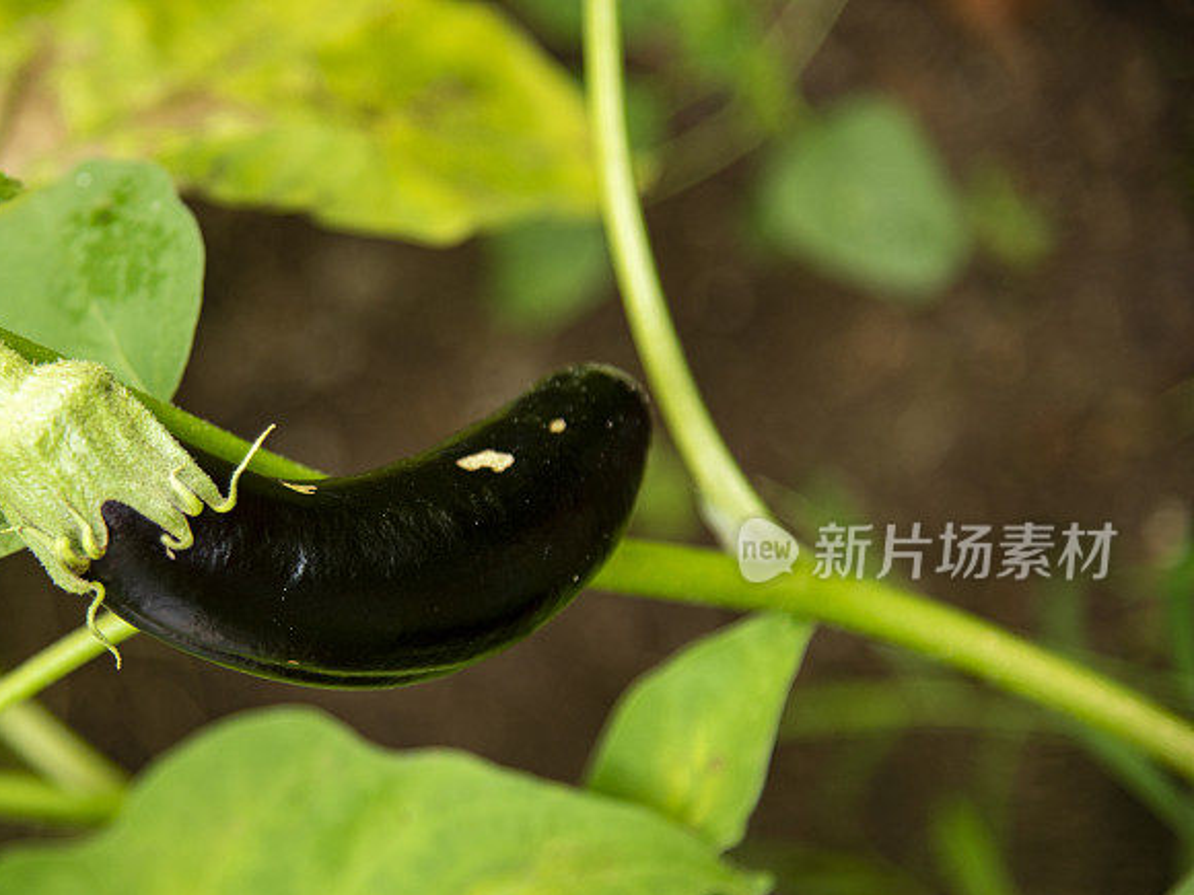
**Compute the depth of the green calyx at column 85, row 466 in camera coordinates.
[a] 32.6 centimeters
[b] 17.3 centimeters**
[a]

**Distance from the green calyx at column 85, row 466 to the spot at pixel column 235, row 38?
[a] 28.1 centimeters
[b] 110.4 centimeters
[c] 55.7 centimeters**
[a]

**From where this photo was taken, how far away is the green leaf at column 97, row 272?
[a] 79.1 centimeters
[b] 40.5 centimeters**
[b]

**Estimate, in the real 3D scene, the distance from the green leaf at column 97, row 272 to the dark purple eggplant at column 398, row 548.
[a] 2.4 centimeters
[b] 3.9 centimeters
[c] 10.5 centimeters
[d] 6.4 centimeters**
[c]

**Looking at this photo, would you say the dark purple eggplant at column 398, row 548 is nearer to the camera than the spot at pixel column 149, row 811?
[a] Yes
[b] No**
[a]

**is the spot at pixel column 552, row 844 closer than 70 centimeters to the camera
[a] Yes
[b] No**
[a]

